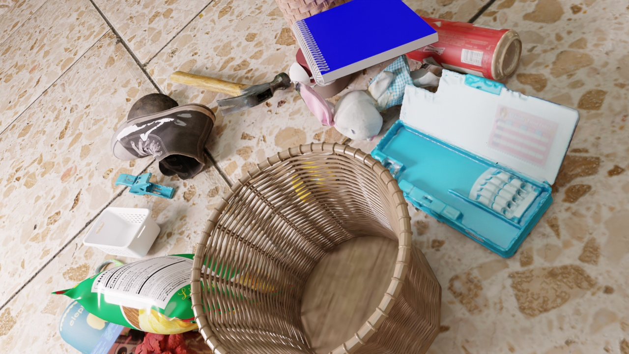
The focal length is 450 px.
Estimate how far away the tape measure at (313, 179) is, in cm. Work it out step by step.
Opposite edges: (291, 180), (336, 180)
Physical size: about 6.8 cm
Size in pixels = 336 - 291 = 45 px
Depth = focal length * physical size / size in pixels = 450 * 6.8 / 45 = 68.0 cm
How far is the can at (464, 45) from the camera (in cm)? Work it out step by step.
Opposite edges: (407, 52), (509, 76)
Physical size: about 15.0 cm
Size in pixels = sqrt((509 - 407)^2 + (76 - 52)^2) = 105 px
Depth = focal length * physical size / size in pixels = 450 * 15.0 / 105 = 64.3 cm
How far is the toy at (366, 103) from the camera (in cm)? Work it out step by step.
Opposite edges: (295, 89), (439, 78)
Physical size: about 21.4 cm
Size in pixels = sqrt((439 - 295)^2 + (89 - 78)^2) = 144 px
Depth = focal length * physical size / size in pixels = 450 * 21.4 / 144 = 66.9 cm
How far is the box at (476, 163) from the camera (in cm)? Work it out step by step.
Opposite edges: (396, 120), (550, 203)
Physical size: about 21.8 cm
Size in pixels = sqrt((550 - 396)^2 + (203 - 120)^2) = 175 px
Depth = focal length * physical size / size in pixels = 450 * 21.8 / 175 = 56.1 cm
